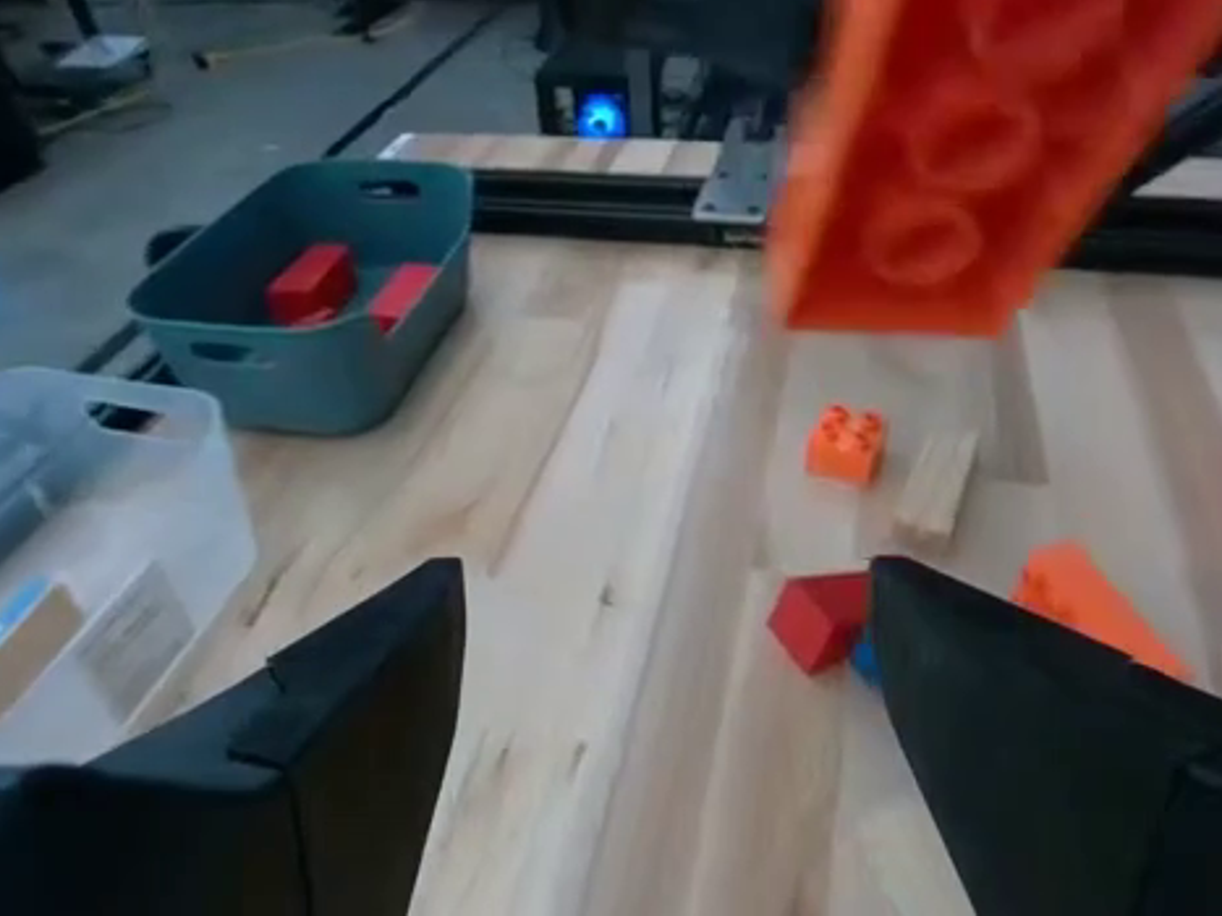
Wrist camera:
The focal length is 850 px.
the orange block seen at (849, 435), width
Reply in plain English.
To fit around the orange block seen at (849, 435), the fingers should spread 3.5 cm.
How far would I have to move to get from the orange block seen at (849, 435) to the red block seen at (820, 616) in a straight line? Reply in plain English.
The direct distance between the orange block seen at (849, 435) and the red block seen at (820, 616) works out to 11.8 cm.
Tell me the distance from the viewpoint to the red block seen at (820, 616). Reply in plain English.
The red block seen at (820, 616) appears at a camera distance of 32.6 cm.
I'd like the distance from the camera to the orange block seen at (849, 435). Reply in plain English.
The depth of the orange block seen at (849, 435) is 41.2 cm.
